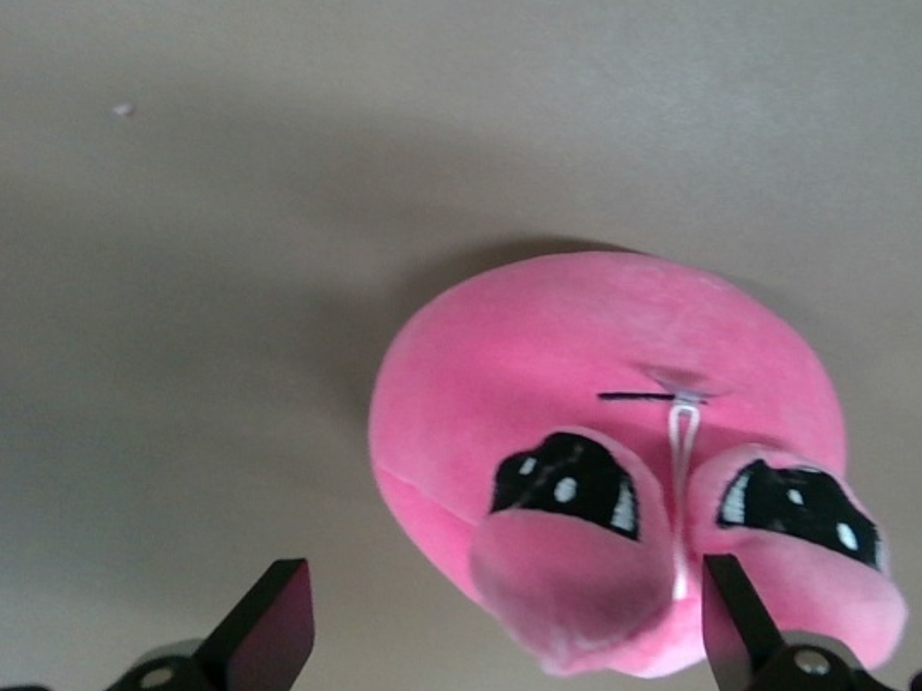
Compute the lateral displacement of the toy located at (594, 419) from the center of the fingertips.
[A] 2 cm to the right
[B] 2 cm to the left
[A]
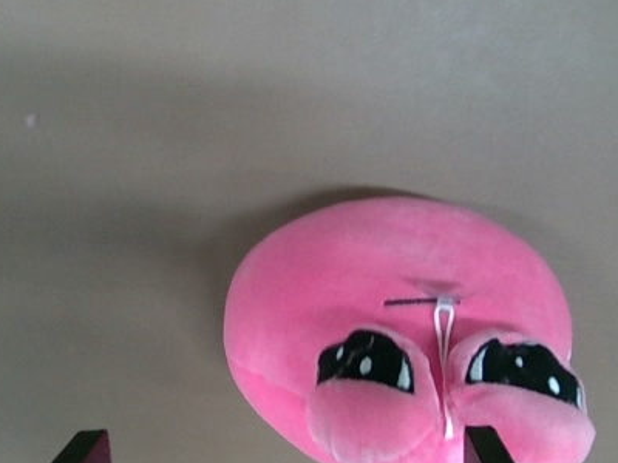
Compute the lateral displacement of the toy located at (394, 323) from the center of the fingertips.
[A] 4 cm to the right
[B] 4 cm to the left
[A]
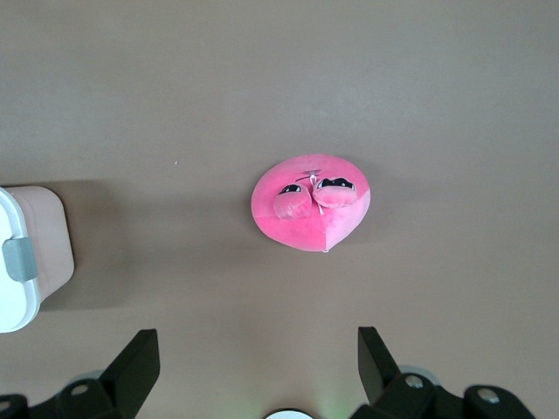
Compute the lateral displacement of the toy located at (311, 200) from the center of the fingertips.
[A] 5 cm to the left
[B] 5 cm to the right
[B]
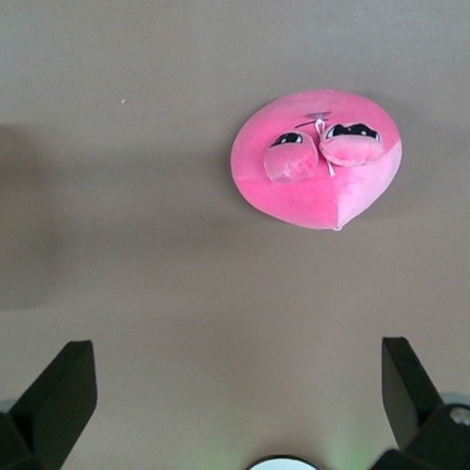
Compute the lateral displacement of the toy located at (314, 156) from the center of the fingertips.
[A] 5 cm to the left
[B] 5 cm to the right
[B]
